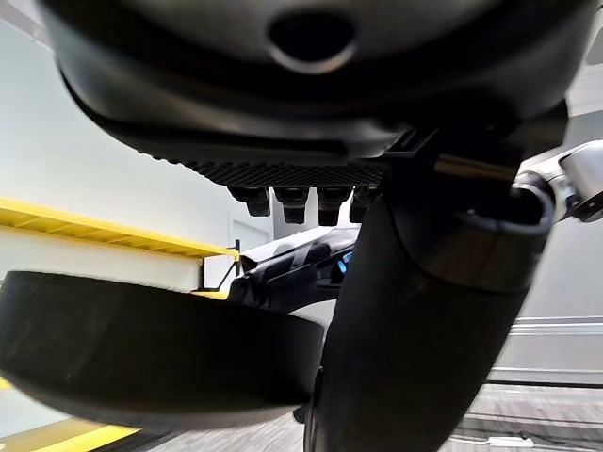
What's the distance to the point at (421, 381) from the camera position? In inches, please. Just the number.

2.8

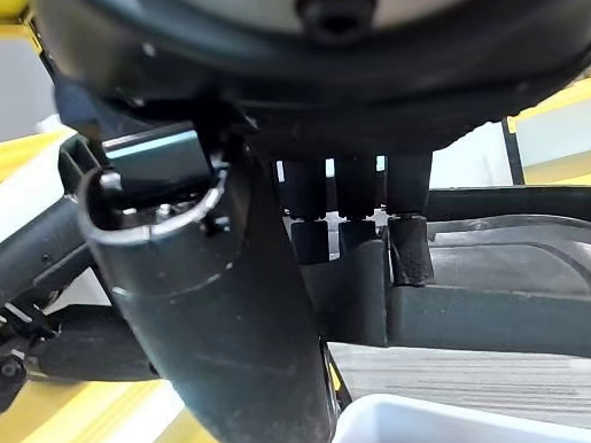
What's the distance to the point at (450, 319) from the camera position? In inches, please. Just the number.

4.0

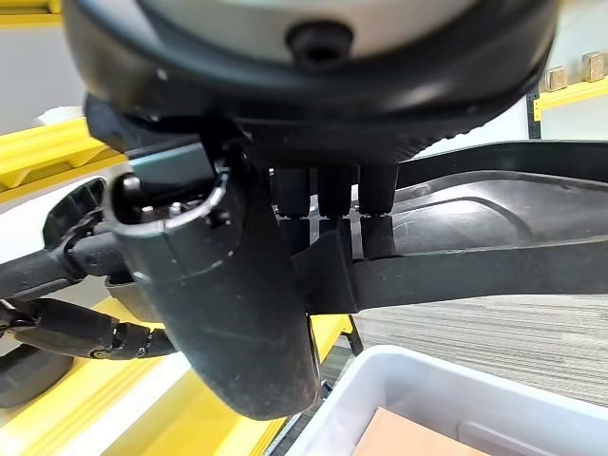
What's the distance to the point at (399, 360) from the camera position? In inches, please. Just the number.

17.7

